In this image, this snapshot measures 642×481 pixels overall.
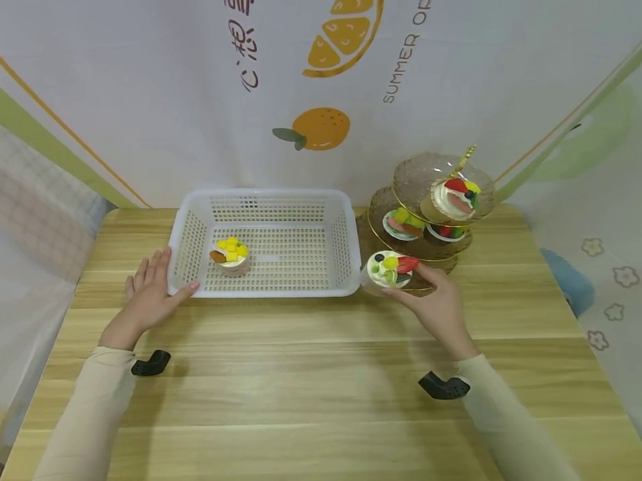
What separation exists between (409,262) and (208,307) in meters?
0.389

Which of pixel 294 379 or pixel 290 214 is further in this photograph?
pixel 290 214

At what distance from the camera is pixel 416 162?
53.9cm

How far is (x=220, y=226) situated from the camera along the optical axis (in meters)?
0.706

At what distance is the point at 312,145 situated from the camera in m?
0.552

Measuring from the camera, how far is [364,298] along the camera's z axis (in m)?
0.637

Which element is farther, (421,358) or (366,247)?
(366,247)

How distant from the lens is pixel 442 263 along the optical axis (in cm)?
66.8

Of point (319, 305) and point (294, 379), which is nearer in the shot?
point (294, 379)

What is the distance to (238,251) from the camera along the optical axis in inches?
23.56

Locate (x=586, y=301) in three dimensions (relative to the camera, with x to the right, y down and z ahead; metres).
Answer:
(0.511, 0.132, 0.651)

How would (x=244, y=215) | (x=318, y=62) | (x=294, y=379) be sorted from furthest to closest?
1. (x=244, y=215)
2. (x=294, y=379)
3. (x=318, y=62)

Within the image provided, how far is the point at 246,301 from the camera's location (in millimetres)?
613

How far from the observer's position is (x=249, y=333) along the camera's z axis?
1.897 feet

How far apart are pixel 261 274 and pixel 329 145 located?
315mm

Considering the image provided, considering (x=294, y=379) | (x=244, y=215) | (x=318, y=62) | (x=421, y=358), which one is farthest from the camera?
(x=244, y=215)

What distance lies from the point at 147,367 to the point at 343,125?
50.8cm

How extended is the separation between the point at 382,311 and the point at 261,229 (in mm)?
324

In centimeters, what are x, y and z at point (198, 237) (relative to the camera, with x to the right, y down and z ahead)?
(-26.0, -0.7, 65.1)

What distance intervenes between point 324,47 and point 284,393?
1.887 ft

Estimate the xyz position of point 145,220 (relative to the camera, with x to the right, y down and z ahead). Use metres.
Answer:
(-0.411, -0.052, 0.709)

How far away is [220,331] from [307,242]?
0.902 ft

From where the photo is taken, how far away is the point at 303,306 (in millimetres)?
621
